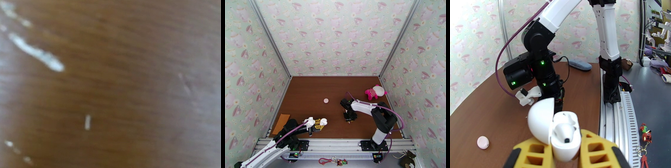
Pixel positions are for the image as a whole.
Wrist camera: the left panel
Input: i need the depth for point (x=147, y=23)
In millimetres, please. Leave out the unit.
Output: 49
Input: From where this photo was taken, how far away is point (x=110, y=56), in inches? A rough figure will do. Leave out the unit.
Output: 2
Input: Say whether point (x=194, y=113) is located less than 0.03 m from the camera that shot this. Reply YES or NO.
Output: NO.
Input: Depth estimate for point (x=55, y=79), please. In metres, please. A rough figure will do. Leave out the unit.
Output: 0.05
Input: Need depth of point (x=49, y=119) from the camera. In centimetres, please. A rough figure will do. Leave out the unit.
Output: 6
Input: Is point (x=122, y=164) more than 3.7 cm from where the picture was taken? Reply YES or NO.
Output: YES.
